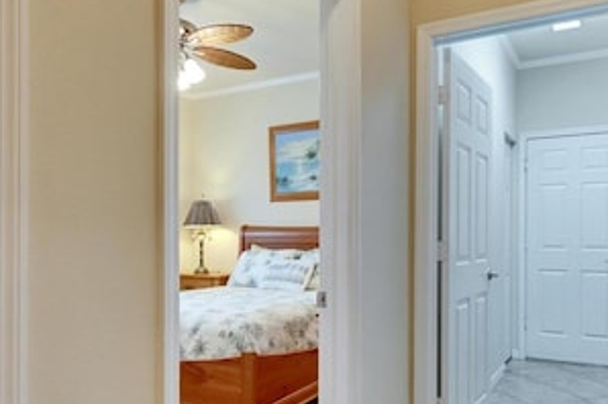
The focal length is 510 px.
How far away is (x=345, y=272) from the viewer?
1777 mm

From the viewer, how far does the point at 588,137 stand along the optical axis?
4.44 meters

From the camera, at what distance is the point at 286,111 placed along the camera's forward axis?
539 centimetres

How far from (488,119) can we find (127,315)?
8.91ft

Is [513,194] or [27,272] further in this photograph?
[513,194]

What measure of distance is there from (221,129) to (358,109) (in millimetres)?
4087

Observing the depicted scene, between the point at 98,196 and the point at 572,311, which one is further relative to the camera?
the point at 572,311

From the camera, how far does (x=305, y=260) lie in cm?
438

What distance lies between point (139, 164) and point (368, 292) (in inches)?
44.5

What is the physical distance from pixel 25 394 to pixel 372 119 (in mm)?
1498

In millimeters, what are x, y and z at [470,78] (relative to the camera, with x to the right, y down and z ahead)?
(907, -660, 2767)

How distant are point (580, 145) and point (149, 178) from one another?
174 inches

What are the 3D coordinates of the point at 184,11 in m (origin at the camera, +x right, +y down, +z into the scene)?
(-0.87, -1.39, 3.84)

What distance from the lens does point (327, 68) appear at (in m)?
1.86

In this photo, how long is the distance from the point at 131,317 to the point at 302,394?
2420 mm

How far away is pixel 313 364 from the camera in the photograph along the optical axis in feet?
10.7

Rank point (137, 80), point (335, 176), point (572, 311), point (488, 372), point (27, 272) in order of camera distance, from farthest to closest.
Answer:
point (572, 311) → point (488, 372) → point (335, 176) → point (137, 80) → point (27, 272)

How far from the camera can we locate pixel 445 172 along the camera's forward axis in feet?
7.92

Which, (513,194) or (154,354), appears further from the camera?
(513,194)

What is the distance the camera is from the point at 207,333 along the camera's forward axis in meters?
2.81

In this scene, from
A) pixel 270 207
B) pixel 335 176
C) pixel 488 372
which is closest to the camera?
pixel 335 176

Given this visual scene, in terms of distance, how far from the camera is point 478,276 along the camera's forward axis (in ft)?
9.20

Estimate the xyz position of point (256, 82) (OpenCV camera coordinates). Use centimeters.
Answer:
(-50, -124, 545)
